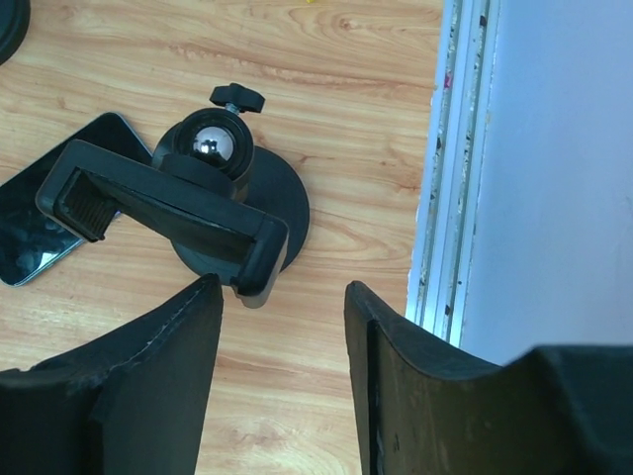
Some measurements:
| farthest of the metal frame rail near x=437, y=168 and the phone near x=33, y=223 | The metal frame rail |
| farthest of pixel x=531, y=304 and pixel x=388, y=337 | Pixel x=531, y=304 |
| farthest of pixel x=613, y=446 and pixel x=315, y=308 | Pixel x=315, y=308 |
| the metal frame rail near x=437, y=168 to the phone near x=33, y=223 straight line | 337 millimetres |
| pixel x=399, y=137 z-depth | 362 millimetres |
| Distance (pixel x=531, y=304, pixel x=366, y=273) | 123 millimetres |
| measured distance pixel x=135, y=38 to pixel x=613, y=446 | 395 millimetres |
